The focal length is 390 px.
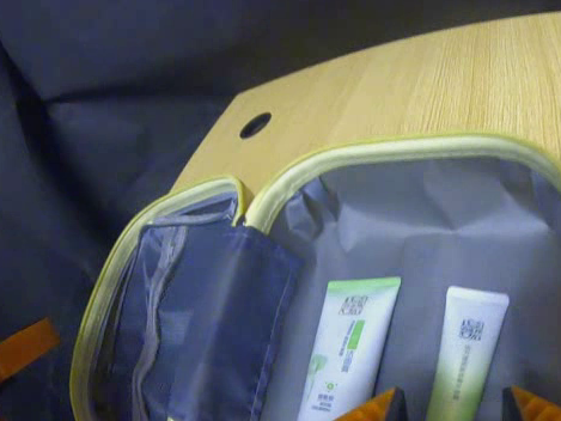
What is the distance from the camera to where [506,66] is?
33.5 centimetres

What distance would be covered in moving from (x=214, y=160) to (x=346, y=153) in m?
0.351

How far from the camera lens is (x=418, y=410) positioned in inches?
6.76

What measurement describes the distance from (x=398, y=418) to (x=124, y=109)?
2.712 ft

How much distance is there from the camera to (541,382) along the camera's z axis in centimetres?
13.9

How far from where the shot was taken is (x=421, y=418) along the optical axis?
0.552 feet

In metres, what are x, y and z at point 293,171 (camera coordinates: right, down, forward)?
(0.008, -0.029, 0.260)

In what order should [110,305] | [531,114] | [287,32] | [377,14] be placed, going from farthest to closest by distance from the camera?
1. [287,32]
2. [377,14]
3. [110,305]
4. [531,114]

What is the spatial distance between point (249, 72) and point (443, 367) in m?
0.621

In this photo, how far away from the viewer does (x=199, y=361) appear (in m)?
0.207

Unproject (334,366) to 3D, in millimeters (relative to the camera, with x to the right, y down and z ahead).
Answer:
(27, 102, 214)

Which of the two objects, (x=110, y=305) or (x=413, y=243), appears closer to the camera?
(x=413, y=243)

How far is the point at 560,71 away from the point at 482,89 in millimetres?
82

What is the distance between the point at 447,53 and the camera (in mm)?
407

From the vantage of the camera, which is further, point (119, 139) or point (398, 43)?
point (119, 139)

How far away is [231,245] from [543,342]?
0.615 feet

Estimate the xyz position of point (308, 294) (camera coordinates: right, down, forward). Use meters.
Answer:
(0.017, 0.062, 0.257)

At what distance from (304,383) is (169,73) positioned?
0.661 m

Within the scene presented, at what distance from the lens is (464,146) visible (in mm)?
190

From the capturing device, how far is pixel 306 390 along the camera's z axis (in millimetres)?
215

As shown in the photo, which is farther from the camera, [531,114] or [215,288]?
[531,114]

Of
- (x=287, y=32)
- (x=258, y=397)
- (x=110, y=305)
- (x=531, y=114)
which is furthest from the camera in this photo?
(x=287, y=32)

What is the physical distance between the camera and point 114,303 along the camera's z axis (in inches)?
14.81
